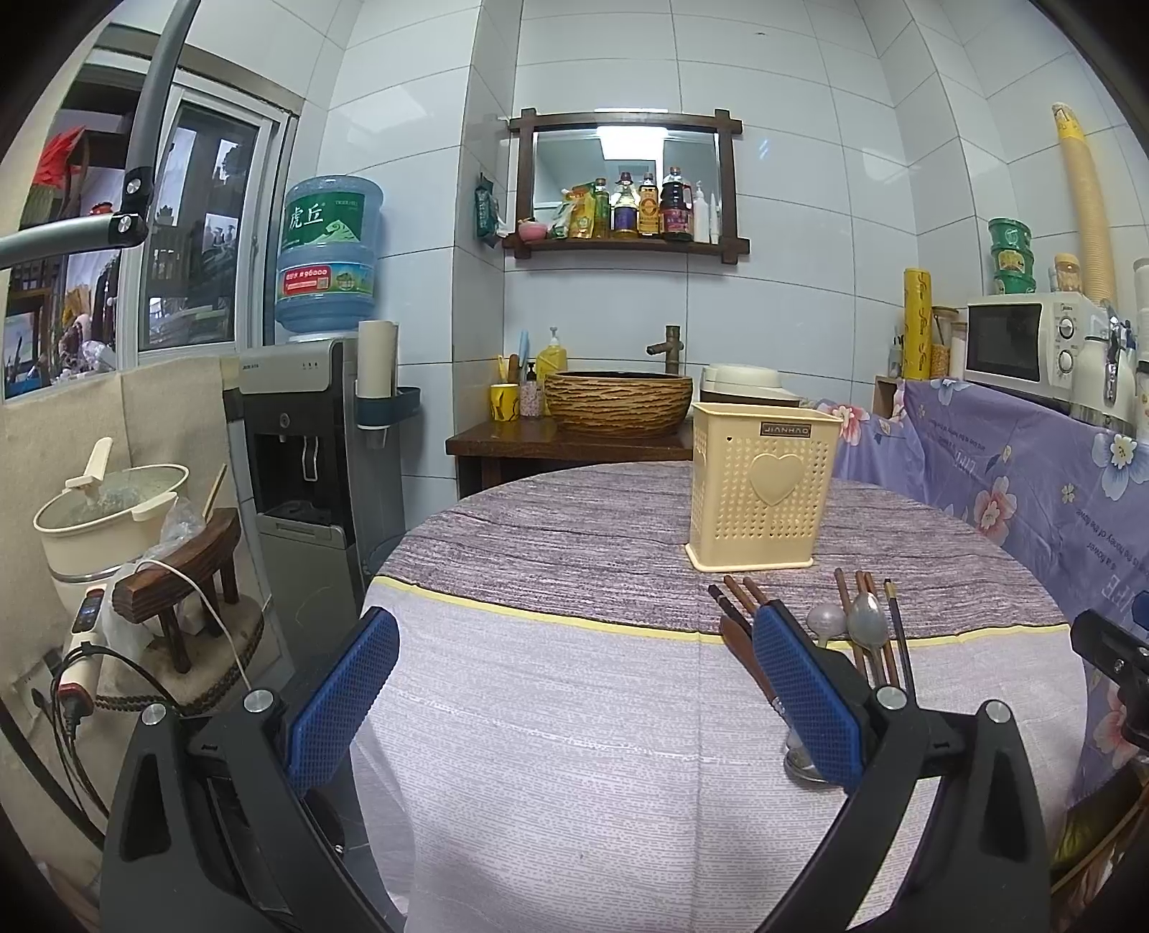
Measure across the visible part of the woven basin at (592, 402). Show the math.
Physical size ≈ 14.7 cm
Edges: (617, 435), (619, 372)
Size in the image = √((619 - 617)² + (435 - 372)²) = 63 px
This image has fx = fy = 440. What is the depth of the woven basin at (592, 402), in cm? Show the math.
Distance = focal length · physical size / size in the image = 440 · 14.7 / 63 = 102.7 cm
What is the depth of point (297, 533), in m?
0.905
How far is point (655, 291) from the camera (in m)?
1.299
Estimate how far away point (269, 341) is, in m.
0.944
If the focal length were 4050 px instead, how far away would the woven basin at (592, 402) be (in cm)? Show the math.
Distance = focal length · physical size / size in the image = 4050 · 14.7 / 63 = 945.0 cm
